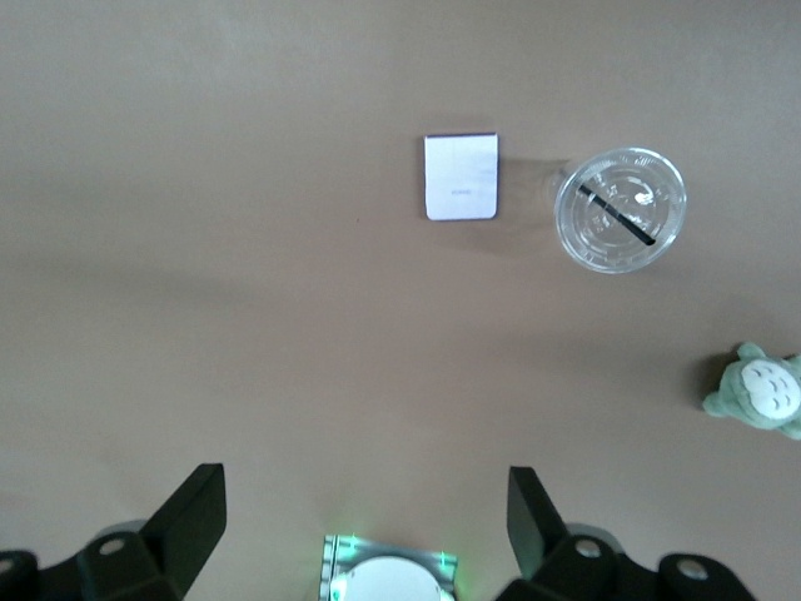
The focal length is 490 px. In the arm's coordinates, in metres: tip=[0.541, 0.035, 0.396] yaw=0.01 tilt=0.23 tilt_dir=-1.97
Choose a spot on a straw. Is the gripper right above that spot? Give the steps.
Straw: pixel (637, 231)
Spot straight below the gripper: (422, 241)
Offset right in the image ≈ 0.161 m
Offset up in the image ≈ 0.045 m
Image right, in the arm's axes = (cos(yaw), sin(yaw)) = (cos(0.01), sin(0.01)) = (1.000, 0.010)
Image up, in the arm's axes = (-sin(yaw), cos(yaw)) = (-0.010, 1.000)
Move = offset right × image right + offset up × image up = 0.161 × (1.000, 0.010) + 0.045 × (-0.010, 1.000) = (0.161, 0.047) m
Target = tip + move = (0.541, 0.035) + (0.161, 0.047) = (0.702, 0.082) m
Length of the move = √(0.161² + 0.047²) = 0.168 m
Lined up (within 0.02 m)? 0.168 ≥ 0.02, so no
